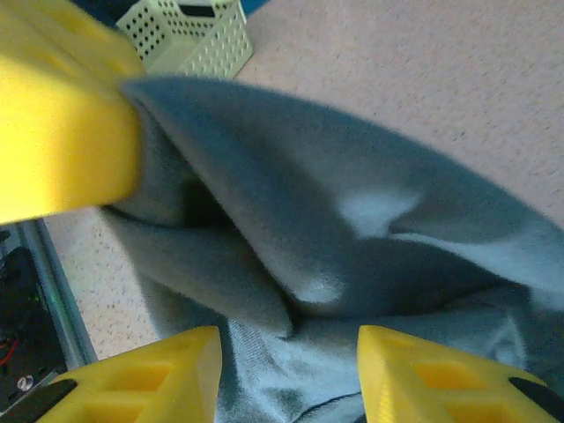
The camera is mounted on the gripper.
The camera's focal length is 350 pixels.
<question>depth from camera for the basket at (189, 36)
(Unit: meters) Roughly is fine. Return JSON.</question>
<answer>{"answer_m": 0.58}</answer>
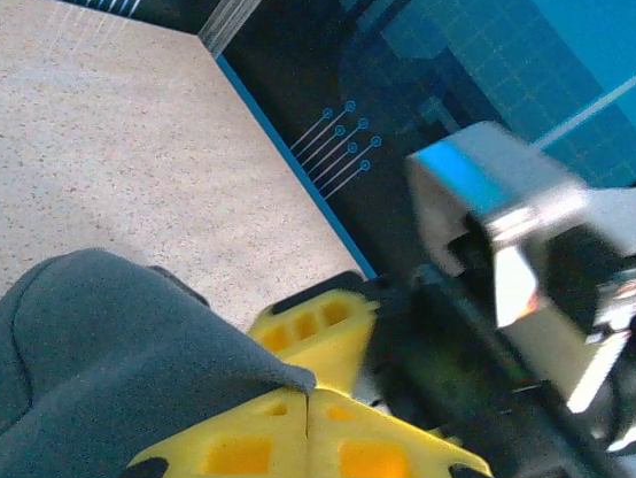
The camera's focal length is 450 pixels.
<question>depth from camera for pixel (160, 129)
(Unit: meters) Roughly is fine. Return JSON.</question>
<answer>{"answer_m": 0.56}</answer>
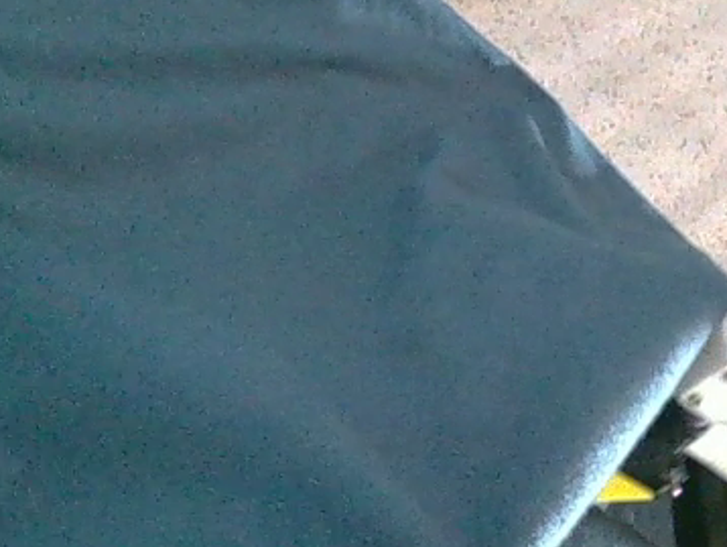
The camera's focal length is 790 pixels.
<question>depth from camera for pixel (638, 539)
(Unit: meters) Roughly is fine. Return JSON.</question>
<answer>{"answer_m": 0.33}</answer>
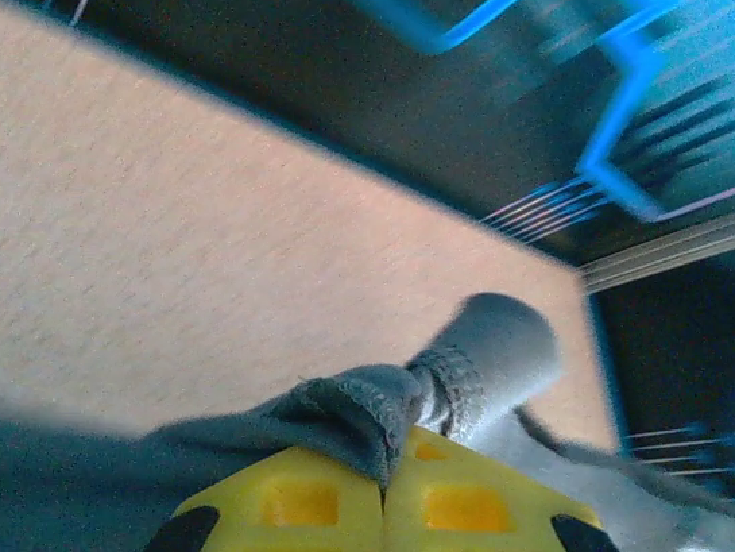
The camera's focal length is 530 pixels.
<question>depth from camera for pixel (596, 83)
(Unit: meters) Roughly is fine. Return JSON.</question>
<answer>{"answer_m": 0.47}</answer>
